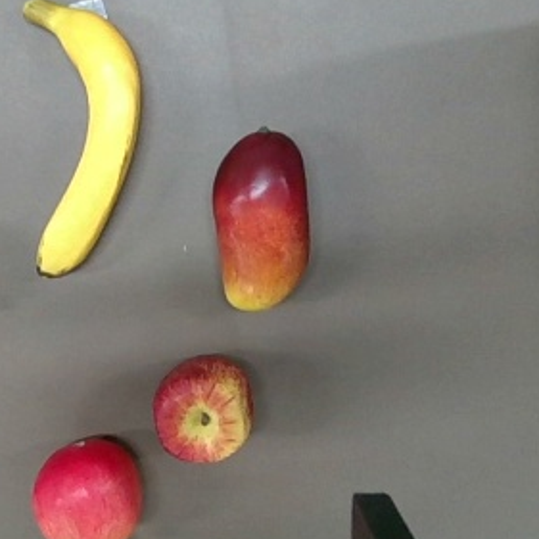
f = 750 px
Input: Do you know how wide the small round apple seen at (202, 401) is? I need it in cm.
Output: 6.5 cm.
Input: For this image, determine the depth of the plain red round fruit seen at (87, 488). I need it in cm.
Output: 50.5 cm.
